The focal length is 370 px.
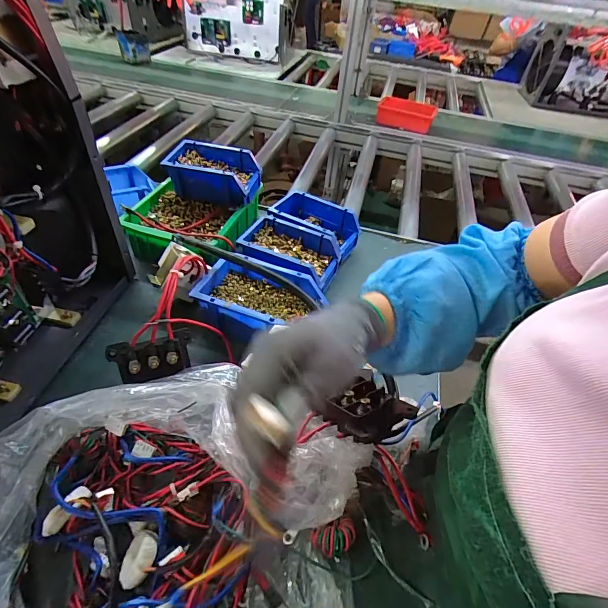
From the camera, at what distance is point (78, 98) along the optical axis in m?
0.426

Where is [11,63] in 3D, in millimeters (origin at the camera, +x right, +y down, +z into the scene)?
(-292, -240, 368)

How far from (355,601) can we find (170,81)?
4.969 feet

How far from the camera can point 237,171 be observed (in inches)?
28.41

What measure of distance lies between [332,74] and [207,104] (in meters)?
0.668

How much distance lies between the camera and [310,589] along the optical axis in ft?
1.164

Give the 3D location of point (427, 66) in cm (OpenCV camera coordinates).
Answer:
(63.5, -122.3, 189.7)

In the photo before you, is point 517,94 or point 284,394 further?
point 517,94

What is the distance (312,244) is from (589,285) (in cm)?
47.1

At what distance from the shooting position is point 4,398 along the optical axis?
1.470 ft

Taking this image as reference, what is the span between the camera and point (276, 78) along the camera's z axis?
150.2cm

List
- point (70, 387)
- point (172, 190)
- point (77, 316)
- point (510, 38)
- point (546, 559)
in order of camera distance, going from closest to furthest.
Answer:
1. point (546, 559)
2. point (70, 387)
3. point (77, 316)
4. point (172, 190)
5. point (510, 38)

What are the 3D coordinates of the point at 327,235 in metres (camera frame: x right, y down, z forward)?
(0.041, -0.122, 0.656)

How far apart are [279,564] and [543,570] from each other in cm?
27.3

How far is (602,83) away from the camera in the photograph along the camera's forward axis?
5.145 feet

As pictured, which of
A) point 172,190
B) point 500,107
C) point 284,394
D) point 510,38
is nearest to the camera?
point 284,394

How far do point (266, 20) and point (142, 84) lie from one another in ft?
1.851

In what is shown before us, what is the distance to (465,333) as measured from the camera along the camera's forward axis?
1.065 feet

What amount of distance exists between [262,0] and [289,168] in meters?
0.961

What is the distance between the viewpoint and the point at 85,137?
452 millimetres

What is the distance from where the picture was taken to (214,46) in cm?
151.2

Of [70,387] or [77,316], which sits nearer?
[70,387]

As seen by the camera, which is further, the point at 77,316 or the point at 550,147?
the point at 550,147
